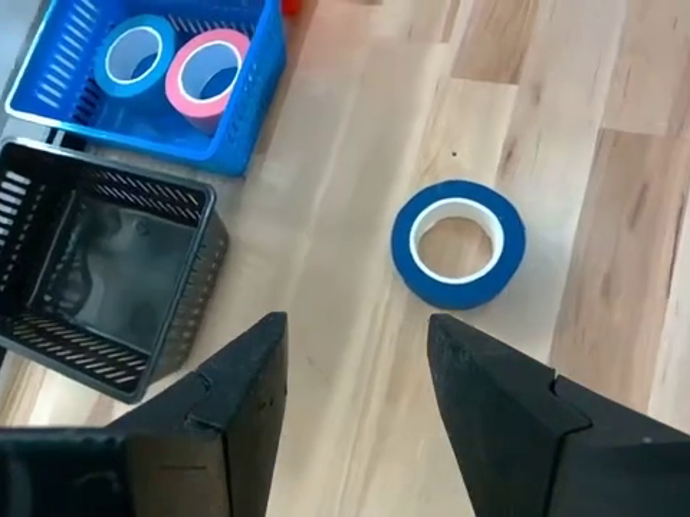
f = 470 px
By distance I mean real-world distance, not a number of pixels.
The straight-line distance between the spot at pixel (22, 114) and the spot at pixel (240, 354) is 0.27 metres.
The spot at pixel (344, 128) is at a depth of 0.28 metres.
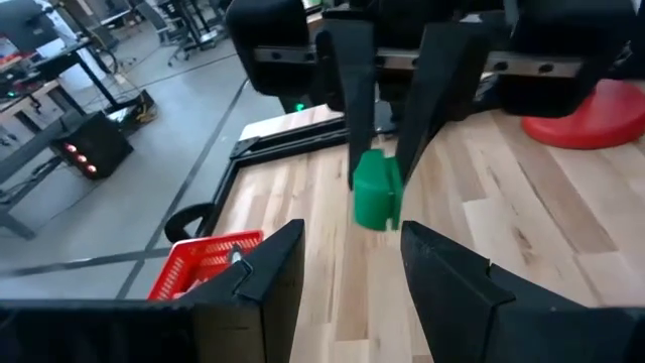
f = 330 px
The straight-line distance between the spot at pixel (504, 72) and the spot at pixel (518, 22) is 0.02 metres.
The spot at pixel (504, 72) is at a depth of 0.16 metres.
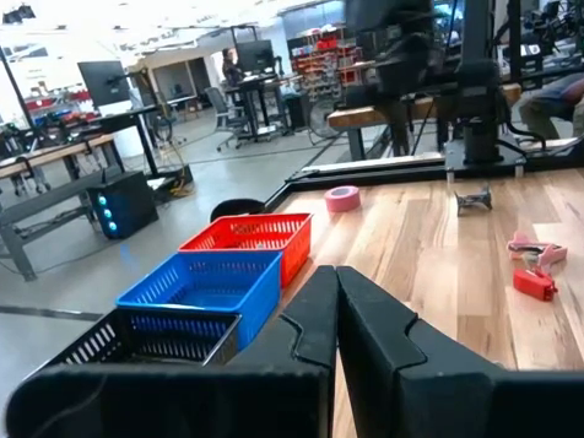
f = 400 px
The straight-line distance between the spot at pixel (0, 361) and the spot at pixel (461, 231) is 2.44 metres.
The spot at pixel (0, 361) is at a depth of 2.07 metres.
